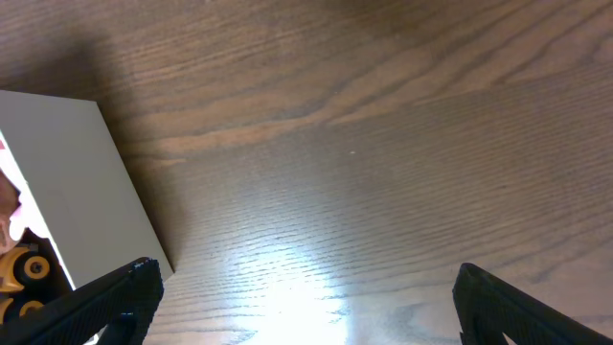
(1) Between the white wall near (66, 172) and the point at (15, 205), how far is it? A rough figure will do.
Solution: About 0.08 m.
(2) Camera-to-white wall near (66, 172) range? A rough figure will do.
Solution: About 0.23 m.
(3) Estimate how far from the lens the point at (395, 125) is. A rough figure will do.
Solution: About 0.27 m.
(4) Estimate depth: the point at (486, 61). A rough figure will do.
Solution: About 0.26 m.
